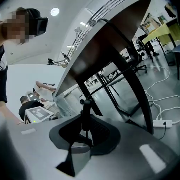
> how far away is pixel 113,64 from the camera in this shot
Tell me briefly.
From where the picture was taken, pixel 113,64 is about 1017 mm away.
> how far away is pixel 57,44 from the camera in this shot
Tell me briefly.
From where the picture was taken, pixel 57,44 is about 3257 mm away.
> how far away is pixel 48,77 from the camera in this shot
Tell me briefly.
From where the picture was taken, pixel 48,77 is about 1589 mm away.
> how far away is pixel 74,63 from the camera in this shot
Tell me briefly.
From where the picture was taken, pixel 74,63 is about 142 mm away.
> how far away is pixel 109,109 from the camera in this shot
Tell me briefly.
From where the picture was taken, pixel 109,109 is about 956 mm away.
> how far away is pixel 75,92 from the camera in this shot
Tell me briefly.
From where the picture was taken, pixel 75,92 is about 1588 mm away.
